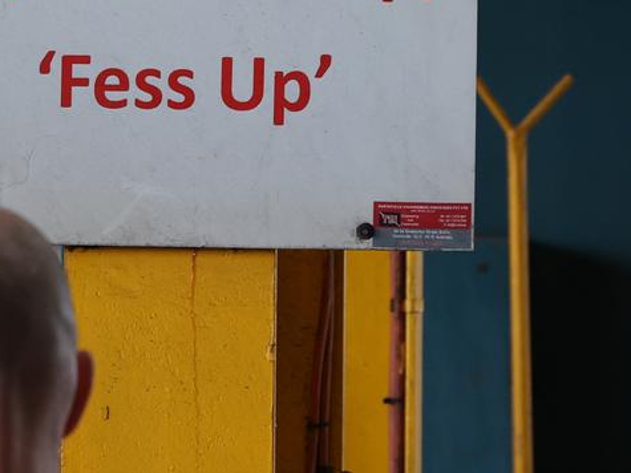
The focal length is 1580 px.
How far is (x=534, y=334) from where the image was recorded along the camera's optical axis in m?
4.64

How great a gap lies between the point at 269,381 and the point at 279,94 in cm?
34

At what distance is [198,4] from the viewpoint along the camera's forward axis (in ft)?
5.83

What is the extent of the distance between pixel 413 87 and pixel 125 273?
396 millimetres

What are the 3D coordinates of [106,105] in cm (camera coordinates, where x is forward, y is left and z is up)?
(178, 24, 15)

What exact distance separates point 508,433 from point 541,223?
62 centimetres

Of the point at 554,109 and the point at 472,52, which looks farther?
the point at 554,109

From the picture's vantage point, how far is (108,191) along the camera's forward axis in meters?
1.79

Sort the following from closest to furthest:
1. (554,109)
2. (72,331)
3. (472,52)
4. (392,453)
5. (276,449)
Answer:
(72,331)
(472,52)
(276,449)
(392,453)
(554,109)

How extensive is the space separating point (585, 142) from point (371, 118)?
2.97 meters

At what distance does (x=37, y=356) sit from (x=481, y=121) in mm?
3744

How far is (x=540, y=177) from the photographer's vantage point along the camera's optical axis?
184 inches

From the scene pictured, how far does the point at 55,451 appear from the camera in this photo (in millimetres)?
1180

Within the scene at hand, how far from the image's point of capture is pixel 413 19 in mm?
1762

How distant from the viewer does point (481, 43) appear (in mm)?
4631

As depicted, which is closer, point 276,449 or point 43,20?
point 43,20

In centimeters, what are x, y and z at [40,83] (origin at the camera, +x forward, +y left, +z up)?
(178, 31, 17)

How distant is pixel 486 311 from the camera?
4.63 metres

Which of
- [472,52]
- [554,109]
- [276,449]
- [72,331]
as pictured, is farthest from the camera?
[554,109]

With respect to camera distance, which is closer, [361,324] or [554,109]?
[361,324]

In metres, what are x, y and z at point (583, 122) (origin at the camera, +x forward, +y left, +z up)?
(4.65, -0.78, 0.33)

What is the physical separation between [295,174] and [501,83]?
300 centimetres

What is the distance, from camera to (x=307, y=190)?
5.85 feet
